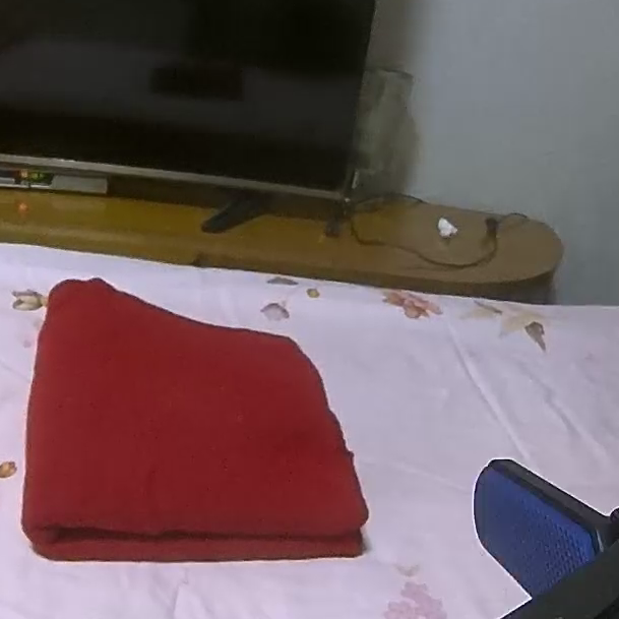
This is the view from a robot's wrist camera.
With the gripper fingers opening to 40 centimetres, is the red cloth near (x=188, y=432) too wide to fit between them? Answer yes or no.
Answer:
no
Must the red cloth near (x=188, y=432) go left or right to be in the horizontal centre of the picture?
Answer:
right
